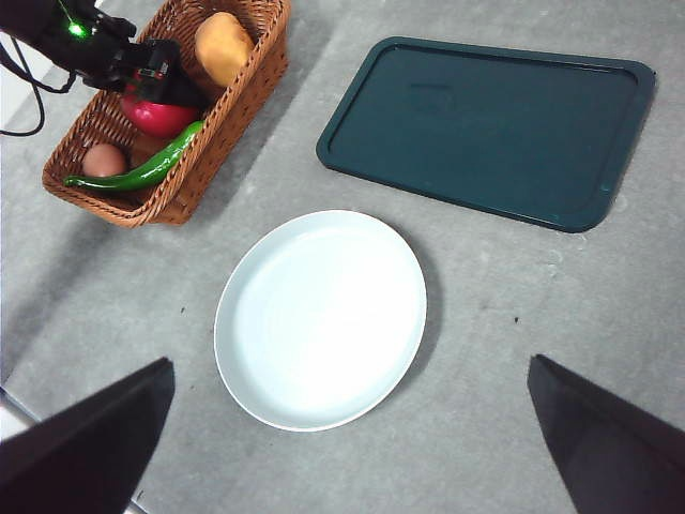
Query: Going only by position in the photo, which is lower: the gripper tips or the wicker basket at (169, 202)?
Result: the gripper tips
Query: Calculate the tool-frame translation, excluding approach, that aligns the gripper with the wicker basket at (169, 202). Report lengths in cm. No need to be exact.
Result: 17 cm to the left / 5 cm down
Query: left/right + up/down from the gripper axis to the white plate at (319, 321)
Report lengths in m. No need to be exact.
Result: 0.03 m to the left / 0.13 m down
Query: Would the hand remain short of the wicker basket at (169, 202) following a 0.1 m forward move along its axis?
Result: yes
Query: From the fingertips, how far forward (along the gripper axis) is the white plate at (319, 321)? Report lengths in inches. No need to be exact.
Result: 10 in
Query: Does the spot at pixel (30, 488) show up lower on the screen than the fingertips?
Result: yes
